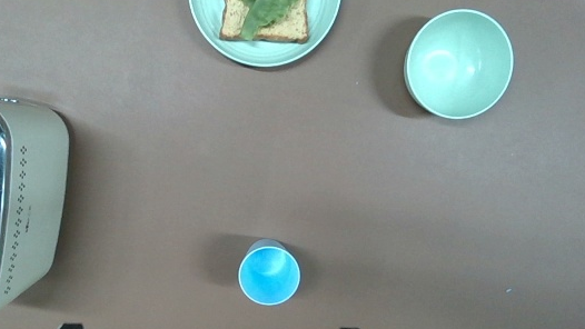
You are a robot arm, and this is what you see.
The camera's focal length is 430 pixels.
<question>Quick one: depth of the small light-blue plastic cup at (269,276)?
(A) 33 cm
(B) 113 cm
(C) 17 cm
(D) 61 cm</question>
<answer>(D)</answer>
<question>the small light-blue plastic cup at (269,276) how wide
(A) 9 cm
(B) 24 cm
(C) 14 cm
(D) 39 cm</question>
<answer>(A)</answer>
